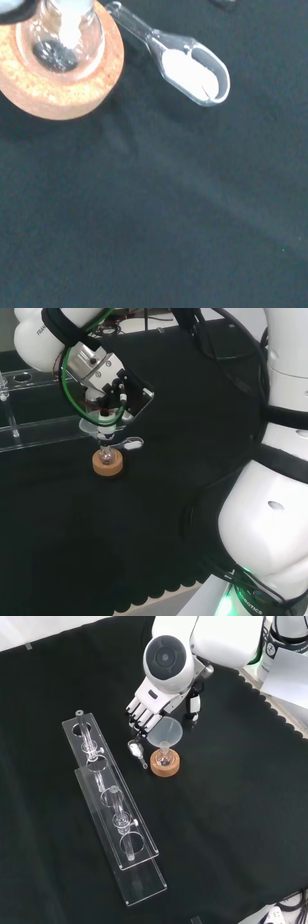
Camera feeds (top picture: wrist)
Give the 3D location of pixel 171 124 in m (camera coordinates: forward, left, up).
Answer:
(0.287, -0.013, 0.021)

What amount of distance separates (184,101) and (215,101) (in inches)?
0.92

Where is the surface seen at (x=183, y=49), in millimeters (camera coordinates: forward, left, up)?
(283, -21, 75)

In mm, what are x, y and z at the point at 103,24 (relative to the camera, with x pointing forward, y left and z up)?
(245, 32, 80)

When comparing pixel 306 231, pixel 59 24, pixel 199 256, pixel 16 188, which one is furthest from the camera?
pixel 306 231

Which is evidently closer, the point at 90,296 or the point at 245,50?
the point at 90,296

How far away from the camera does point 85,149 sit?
0.256 m

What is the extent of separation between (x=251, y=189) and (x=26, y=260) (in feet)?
0.555

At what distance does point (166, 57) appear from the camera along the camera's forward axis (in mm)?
284

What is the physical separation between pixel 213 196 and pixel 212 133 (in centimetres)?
4.9

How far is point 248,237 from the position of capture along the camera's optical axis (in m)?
0.291

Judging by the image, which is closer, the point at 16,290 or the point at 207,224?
the point at 16,290

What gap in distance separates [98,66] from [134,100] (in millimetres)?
46

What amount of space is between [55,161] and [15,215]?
4.0 cm

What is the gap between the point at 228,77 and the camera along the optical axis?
11.68 inches

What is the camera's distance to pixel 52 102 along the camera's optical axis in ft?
0.745

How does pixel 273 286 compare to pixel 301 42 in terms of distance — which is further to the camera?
pixel 301 42

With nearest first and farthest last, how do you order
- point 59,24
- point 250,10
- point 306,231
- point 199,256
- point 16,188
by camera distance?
point 59,24
point 16,188
point 199,256
point 306,231
point 250,10

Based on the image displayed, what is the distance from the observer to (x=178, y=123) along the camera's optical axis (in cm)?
28.9

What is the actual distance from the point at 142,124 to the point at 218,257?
0.356ft

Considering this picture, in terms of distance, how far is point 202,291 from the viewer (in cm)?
26.7

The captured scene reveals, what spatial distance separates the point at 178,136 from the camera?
0.287 m

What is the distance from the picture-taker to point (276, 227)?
303 mm
